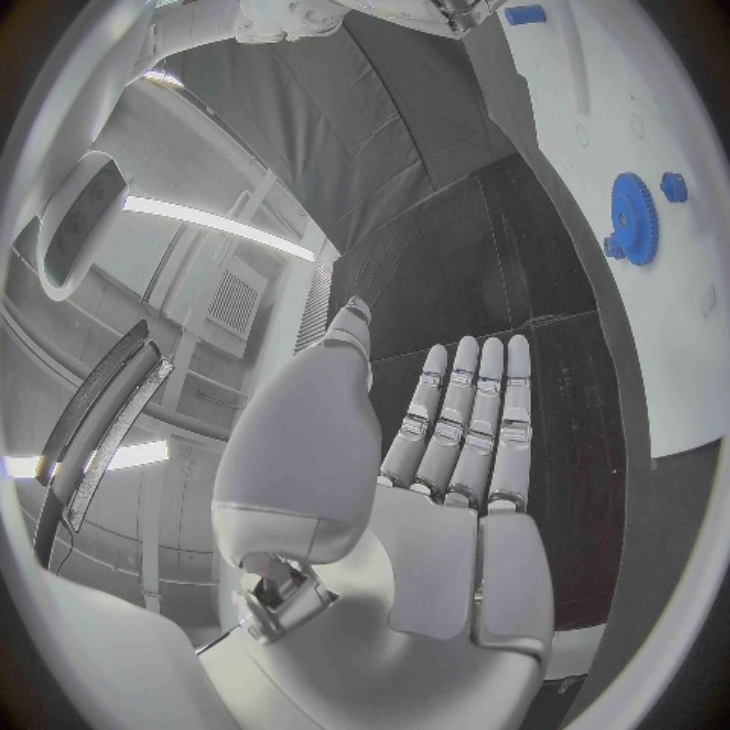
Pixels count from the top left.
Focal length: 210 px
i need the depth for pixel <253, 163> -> 1.925 m.
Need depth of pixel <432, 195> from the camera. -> 0.949 m.
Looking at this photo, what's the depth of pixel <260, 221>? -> 2.142 m.
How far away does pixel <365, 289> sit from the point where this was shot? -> 1.102 m.
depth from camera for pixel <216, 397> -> 1.718 m.
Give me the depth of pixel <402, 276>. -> 0.953 m.
